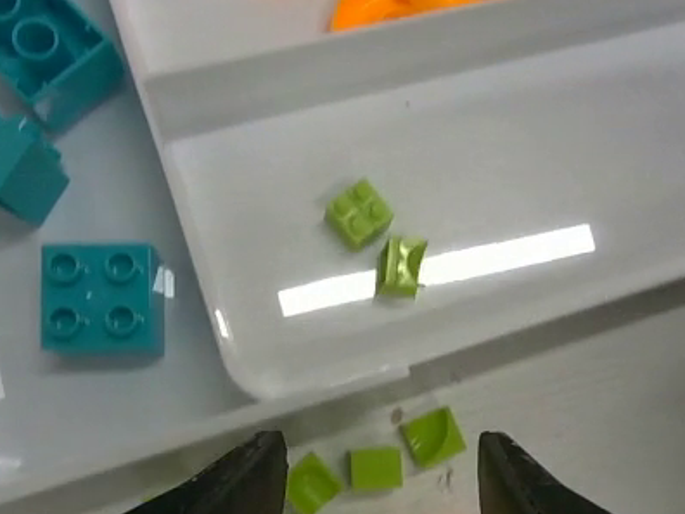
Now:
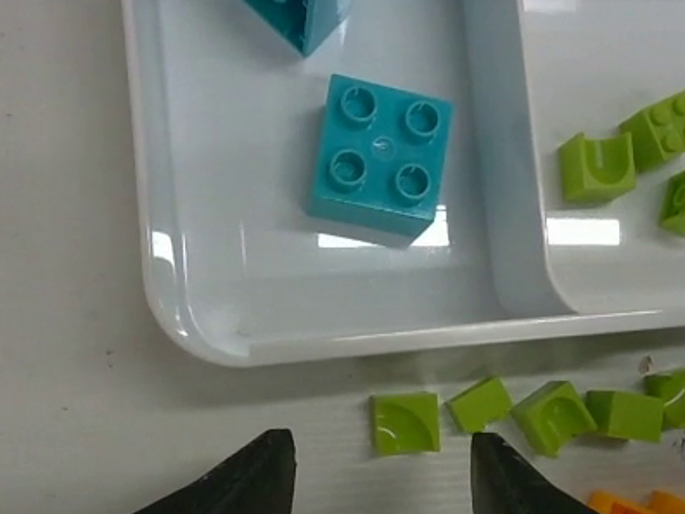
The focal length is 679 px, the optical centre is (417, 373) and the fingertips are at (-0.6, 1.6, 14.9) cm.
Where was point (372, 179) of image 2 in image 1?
[89, 323]
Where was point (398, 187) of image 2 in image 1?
[109, 325]
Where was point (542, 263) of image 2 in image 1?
[227, 367]
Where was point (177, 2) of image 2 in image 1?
out of view
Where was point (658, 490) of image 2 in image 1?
out of view
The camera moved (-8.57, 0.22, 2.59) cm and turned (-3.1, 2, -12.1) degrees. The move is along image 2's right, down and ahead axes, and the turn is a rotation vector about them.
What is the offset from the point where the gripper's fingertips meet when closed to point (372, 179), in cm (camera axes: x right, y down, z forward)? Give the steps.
In image 1: (89, 323)
Lens distortion: small
Corrected for the turn = (89, 323) rotated by (3.1, -2, 12.1) degrees = (79, 213)
Shift in x = 79 - 372 = -293 px
Pixels from centre = 79 - 417 = -338 px
Depth = (focal length * move right - pixels from centre * move ahead) / shift = (679 * (-8.57) - (-338) * 2.59) / (-293) = (-5819.03 - (-875.42)) / (-293) = -4943.61 / (-293) = 16.9 cm
Right of the camera = (x - centre x) * depth / focal length = (372 - 417) * 16.9 / 679 = -1.1 cm
Down from the camera = (y - centre y) * depth / focal length = (179 - 373) * 16.9 / 679 = -4.8 cm
Offset = (right, down, depth) - fingertips = (-1.1, -4.8, 16.9) - (-0.6, 1.6, 14.9) = (-0.5, -6.4, 2.0) cm
Between the fingers? no
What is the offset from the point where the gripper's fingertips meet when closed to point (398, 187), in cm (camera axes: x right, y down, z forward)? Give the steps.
In image 1: (109, 325)
Lens distortion: small
Corrected for the turn = (109, 325) rotated by (3.1, -2, 12.1) degrees = (99, 219)
Shift in x = 99 - 398 = -299 px
Pixels from centre = 99 - 417 = -318 px
Depth = (focal length * move right - pixels from centre * move ahead) / shift = (679 * (-8.57) - (-318) * 2.59) / (-299) = (-5819.03 - (-823.62)) / (-299) = -4995.41 / (-299) = 16.7 cm
Right of the camera = (x - centre x) * depth / focal length = (398 - 417) * 16.7 / 679 = -0.5 cm
Down from the camera = (y - centre y) * depth / focal length = (187 - 373) * 16.7 / 679 = -4.6 cm
Offset = (right, down, depth) - fingertips = (-0.5, -4.6, 16.7) - (-0.6, 1.6, 14.9) = (0.1, -6.2, 1.8) cm
Between the fingers? no
